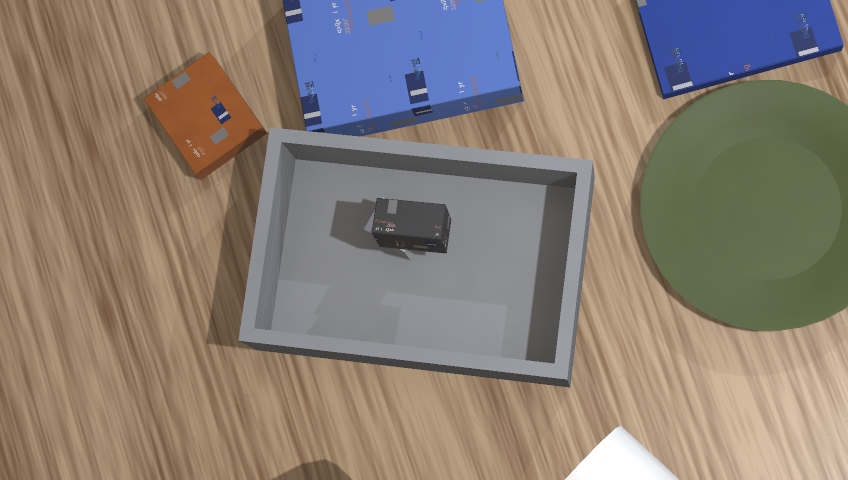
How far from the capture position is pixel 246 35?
1.752 m

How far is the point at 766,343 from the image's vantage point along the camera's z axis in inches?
64.60

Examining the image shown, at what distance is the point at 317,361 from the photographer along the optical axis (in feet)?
5.534

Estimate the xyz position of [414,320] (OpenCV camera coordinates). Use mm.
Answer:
(-9, 76, 1680)

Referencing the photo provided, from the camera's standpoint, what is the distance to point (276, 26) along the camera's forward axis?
175.0 cm

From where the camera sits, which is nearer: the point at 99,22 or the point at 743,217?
the point at 743,217

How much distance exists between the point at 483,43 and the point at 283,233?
262 millimetres

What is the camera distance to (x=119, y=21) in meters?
1.770

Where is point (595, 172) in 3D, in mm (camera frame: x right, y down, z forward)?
(162, -64, 1688)

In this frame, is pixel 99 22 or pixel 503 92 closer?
pixel 503 92

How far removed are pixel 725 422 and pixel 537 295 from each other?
0.208 meters

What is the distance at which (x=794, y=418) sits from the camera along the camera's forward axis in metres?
1.626

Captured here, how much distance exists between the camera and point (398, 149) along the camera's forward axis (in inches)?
64.43

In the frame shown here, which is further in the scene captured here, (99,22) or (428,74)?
(99,22)

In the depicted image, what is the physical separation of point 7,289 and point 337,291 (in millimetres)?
325

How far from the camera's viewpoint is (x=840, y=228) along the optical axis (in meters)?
1.647

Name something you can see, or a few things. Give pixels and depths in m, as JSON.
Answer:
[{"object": "plate", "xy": [753, 205], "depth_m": 1.661}]

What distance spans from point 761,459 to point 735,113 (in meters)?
0.321
